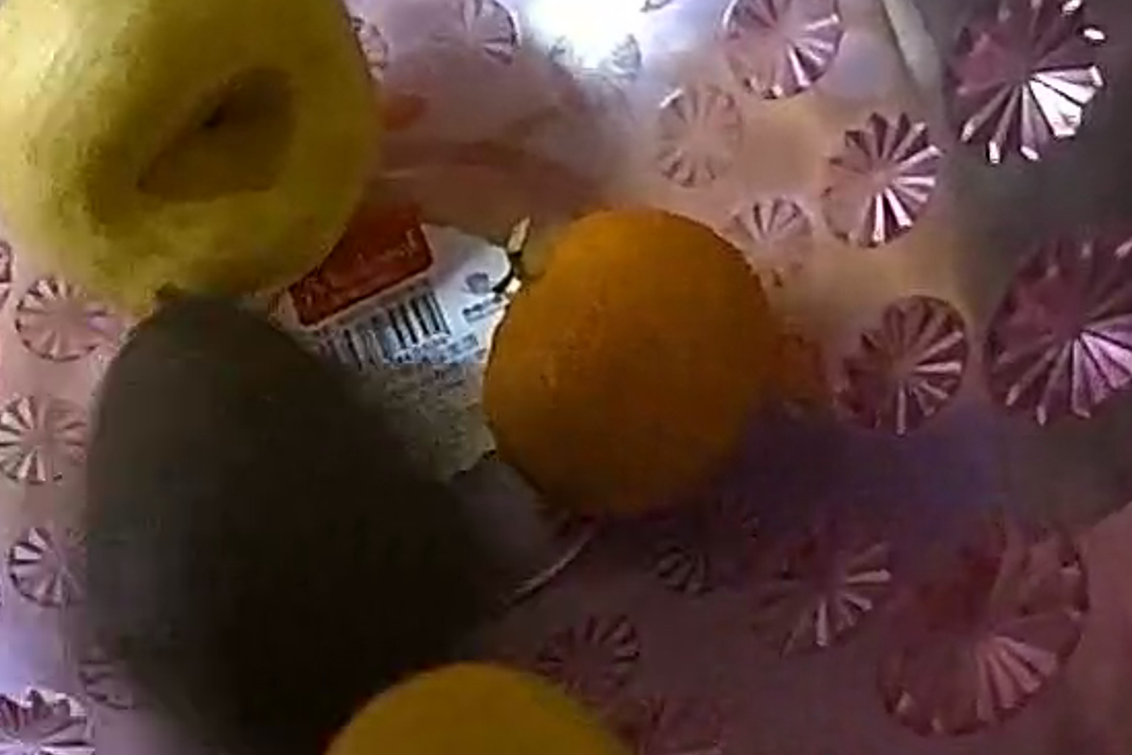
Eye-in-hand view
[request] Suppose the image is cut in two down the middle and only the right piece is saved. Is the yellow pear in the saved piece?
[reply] no
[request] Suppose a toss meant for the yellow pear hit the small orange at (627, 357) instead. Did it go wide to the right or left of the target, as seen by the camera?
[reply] right
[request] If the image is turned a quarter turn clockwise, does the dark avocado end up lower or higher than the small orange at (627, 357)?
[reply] higher
